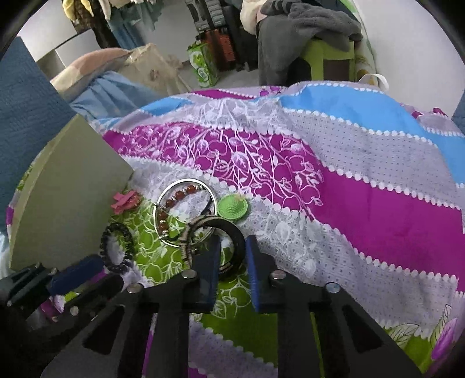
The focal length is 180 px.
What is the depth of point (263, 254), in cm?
9.9
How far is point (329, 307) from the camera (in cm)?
5.6
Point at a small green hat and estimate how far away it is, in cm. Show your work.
Position in the image: (233, 206)
Edge pixels: (218, 207), (248, 207)
Size in the image = 248 - 218 = 30 px
Real size ≈ 2.6 cm
Depth = focal length * real size / size in the image = 180 * 2.6 / 30 = 15.6 cm
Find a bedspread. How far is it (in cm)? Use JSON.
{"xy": [363, 203], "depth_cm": 12.0}
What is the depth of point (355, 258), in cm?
9.6
